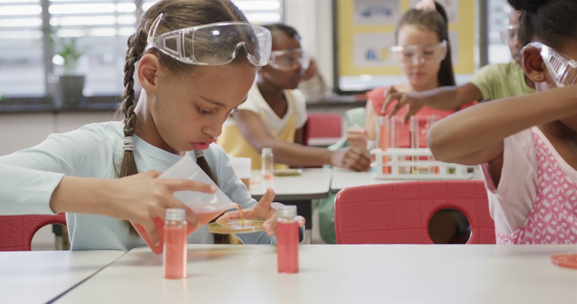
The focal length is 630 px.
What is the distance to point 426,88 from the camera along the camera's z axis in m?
3.07

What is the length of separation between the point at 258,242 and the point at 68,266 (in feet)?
1.62

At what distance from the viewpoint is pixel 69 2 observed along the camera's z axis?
492 cm

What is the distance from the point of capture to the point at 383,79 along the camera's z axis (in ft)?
16.1

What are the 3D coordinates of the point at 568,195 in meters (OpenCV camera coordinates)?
(0.54, 0.08, 1.22)

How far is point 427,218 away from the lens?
1410 mm

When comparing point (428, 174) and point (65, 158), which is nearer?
point (65, 158)

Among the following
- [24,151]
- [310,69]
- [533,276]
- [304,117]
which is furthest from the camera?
[310,69]

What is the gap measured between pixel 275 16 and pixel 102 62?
143cm

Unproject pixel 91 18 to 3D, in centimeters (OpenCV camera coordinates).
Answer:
(-155, -105, 495)

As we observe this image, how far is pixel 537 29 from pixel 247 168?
1.12 meters

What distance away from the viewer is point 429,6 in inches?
125

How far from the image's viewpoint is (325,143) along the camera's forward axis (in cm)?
381

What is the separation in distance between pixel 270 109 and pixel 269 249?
6.85 feet

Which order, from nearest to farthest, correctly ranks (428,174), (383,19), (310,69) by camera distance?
(428,174)
(310,69)
(383,19)

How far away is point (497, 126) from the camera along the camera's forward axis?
1.07m

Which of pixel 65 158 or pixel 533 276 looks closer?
pixel 533 276

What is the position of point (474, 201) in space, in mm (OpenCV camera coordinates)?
(419, 113, 1420)

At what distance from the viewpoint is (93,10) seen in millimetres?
4941

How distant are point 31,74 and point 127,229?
4276 millimetres

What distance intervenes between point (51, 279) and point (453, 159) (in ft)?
2.34

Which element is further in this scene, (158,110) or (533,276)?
(158,110)

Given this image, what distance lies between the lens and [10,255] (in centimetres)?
103
